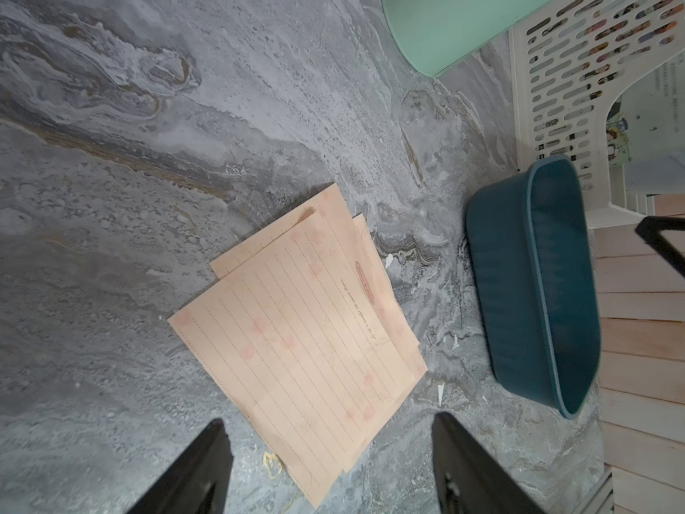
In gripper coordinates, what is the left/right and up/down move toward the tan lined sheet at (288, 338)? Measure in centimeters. 2.7 to the left, 3.2 down
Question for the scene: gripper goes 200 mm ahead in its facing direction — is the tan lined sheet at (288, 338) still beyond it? No
